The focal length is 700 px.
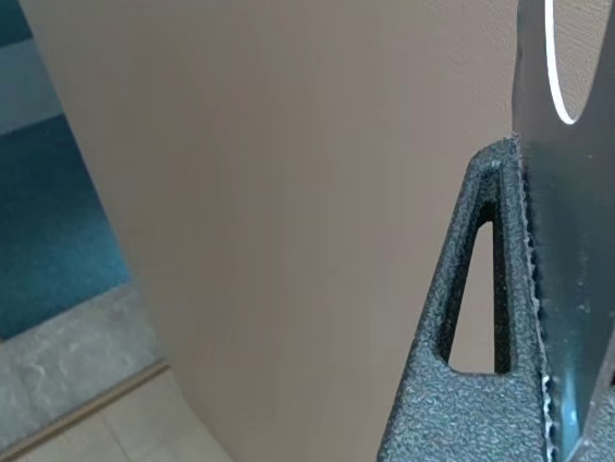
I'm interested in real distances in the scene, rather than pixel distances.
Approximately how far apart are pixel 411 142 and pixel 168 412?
99.7cm

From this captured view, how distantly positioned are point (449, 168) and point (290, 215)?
0.19 meters

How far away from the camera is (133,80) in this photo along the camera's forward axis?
24.26 inches

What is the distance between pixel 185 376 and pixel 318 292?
0.69m

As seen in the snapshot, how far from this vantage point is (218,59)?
44.4 cm

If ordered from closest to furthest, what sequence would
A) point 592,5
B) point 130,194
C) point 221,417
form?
point 592,5, point 130,194, point 221,417

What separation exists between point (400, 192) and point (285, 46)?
0.10 metres

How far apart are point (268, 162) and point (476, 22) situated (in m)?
0.24

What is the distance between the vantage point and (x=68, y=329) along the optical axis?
1355mm

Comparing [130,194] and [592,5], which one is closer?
[592,5]

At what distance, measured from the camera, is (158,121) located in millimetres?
614

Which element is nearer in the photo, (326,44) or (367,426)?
(326,44)

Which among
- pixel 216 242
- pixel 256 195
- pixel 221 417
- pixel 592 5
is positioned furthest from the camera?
pixel 221 417

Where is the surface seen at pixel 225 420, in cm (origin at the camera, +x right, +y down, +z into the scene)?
(-10.7, 25.9, 102.2)

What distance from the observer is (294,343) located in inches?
23.62

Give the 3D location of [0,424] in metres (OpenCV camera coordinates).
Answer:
(-0.469, 0.301, 1.232)

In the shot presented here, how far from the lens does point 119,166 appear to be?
814 millimetres

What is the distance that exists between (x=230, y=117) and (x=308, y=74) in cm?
12.9

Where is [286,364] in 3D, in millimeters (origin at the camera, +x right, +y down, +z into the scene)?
(-16, 118, 647)

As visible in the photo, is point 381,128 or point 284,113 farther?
point 284,113

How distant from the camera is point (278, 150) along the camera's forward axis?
0.43 meters

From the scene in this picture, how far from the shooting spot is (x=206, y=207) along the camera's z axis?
62.1 cm

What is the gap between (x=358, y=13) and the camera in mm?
292
